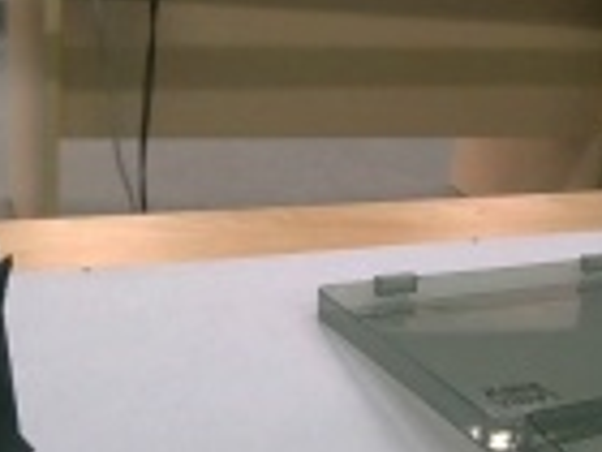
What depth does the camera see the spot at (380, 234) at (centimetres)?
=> 56.9 centimetres.
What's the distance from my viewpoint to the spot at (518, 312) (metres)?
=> 0.433 metres.
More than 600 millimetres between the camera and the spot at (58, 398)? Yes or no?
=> No.
